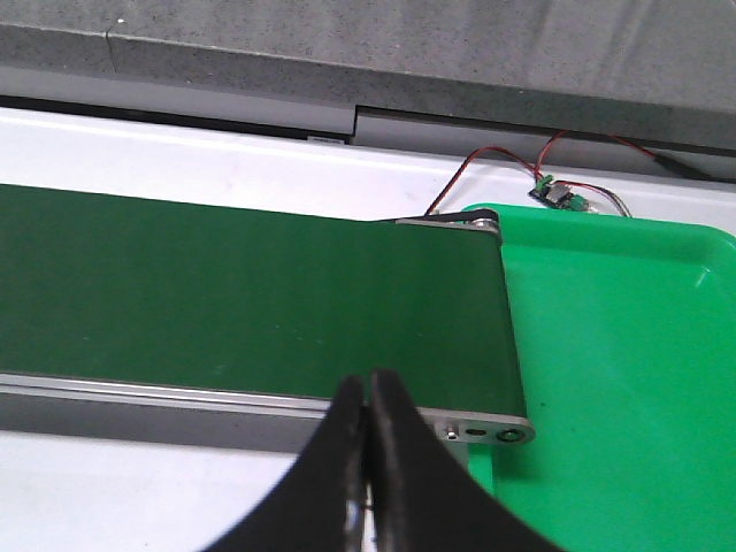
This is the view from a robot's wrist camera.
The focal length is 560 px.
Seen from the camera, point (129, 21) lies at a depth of 51.5 cm.
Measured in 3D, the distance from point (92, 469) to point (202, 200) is 24.4 cm.
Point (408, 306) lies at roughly 36.3 cm from the camera.
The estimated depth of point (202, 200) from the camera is 50.5 cm.
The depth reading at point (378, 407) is 9.5 cm.
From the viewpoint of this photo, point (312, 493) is 7.2 cm away.
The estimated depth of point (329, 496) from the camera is 7.1 cm.
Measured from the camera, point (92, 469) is 34.0 cm away.
